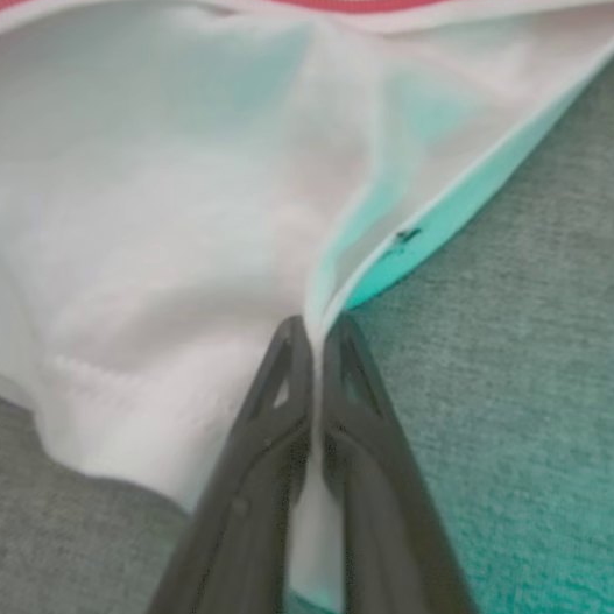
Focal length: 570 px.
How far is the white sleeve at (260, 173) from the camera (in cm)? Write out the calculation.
Real span ≈ 7.1 cm
Endpoints: (88, 7), (379, 288)
Span in the image = √((379 − 88)² + (288 − 7)²) = 405 px
Depth = focal length × real span / span in the image = 570 × 7.1 / 405 = 10.0 cm
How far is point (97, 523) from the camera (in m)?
0.09
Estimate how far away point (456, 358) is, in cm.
9.3
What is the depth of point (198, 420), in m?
0.09
